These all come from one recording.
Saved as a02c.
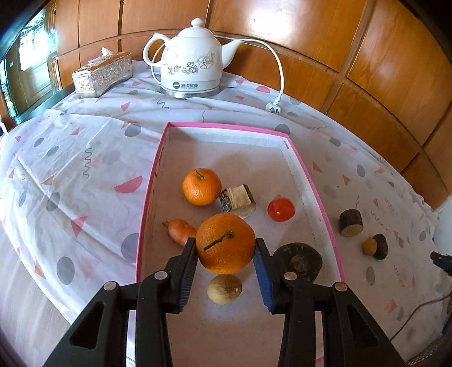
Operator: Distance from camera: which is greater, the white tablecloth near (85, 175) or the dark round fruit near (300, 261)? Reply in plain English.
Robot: That's the white tablecloth.
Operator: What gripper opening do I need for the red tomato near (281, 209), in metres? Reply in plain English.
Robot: Maybe 0.029 m.
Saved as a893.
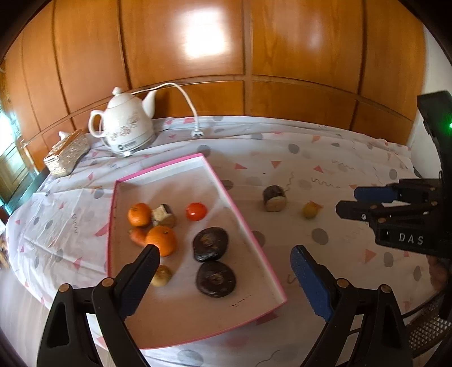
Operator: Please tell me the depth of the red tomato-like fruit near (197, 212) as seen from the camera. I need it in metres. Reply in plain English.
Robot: Roughly 0.243 m.
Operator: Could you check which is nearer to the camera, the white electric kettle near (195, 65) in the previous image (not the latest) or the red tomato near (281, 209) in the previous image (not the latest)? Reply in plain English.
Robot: It's the red tomato.
